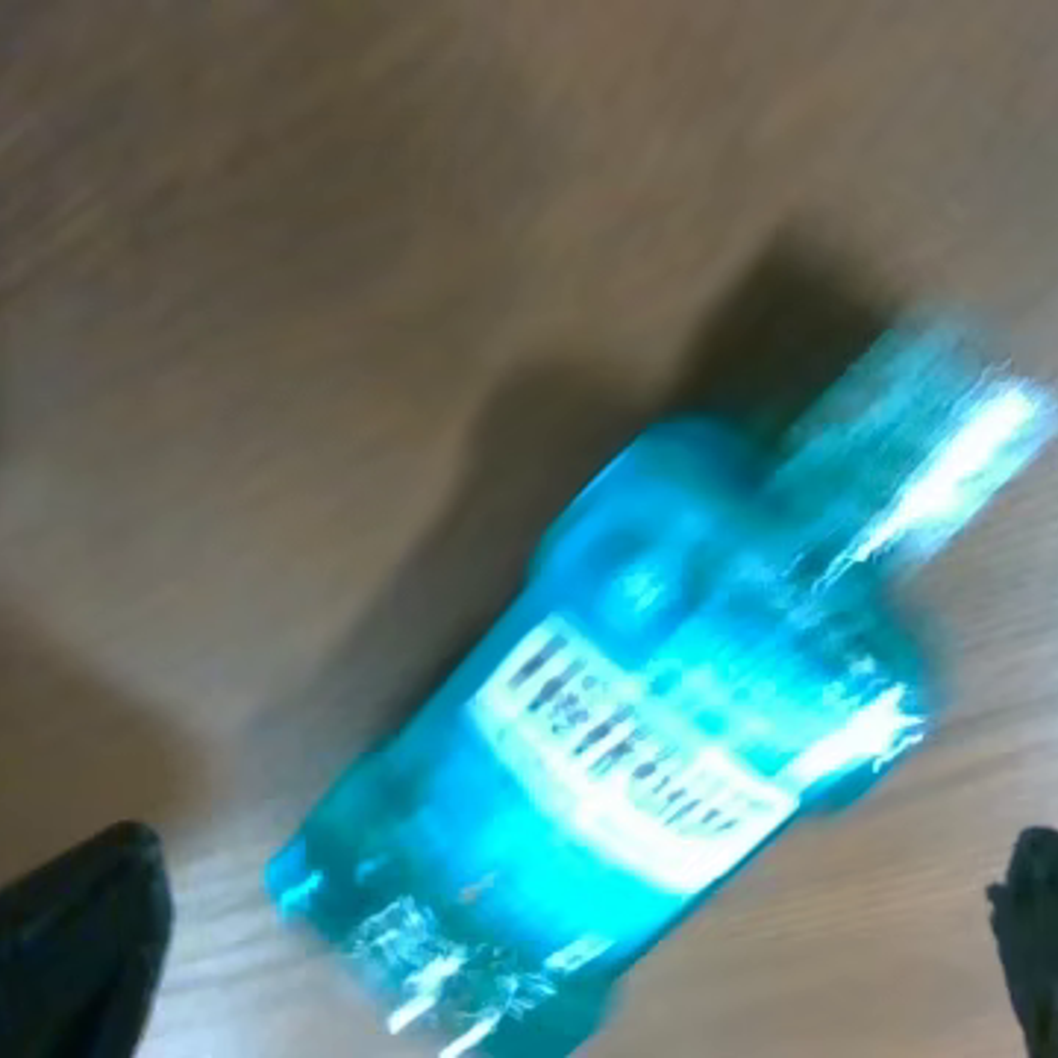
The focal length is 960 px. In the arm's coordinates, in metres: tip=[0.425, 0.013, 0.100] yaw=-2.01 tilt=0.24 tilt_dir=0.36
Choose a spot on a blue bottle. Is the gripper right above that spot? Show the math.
Blue bottle: pixel (683, 703)
Spot straight below the gripper: (655, 623)
Error right in the picture: about 0.005 m
Error up in the picture: about -0.014 m
Picture right, in the arm's axes = (cos(yaw), sin(yaw)) = (cos(-2.01), sin(-2.01)) = (-0.425, -0.905)
Picture up, in the arm's axes = (-sin(yaw), cos(yaw)) = (0.905, -0.425)
Move = error right * picture right + error up * picture up = 0.005 * (-0.425, -0.905) + (-0.014) * (0.905, -0.425) = (-0.015, 0.001) m
Goal = tip + move = (0.425, 0.013) + (-0.015, 0.001) = (0.410, 0.014) m
Length of the move = sqrt((-0.015)^2 + 0.001^2) = 0.015 m
Lined up (within 0.02 m)? 0.015 < 0.02, so yes
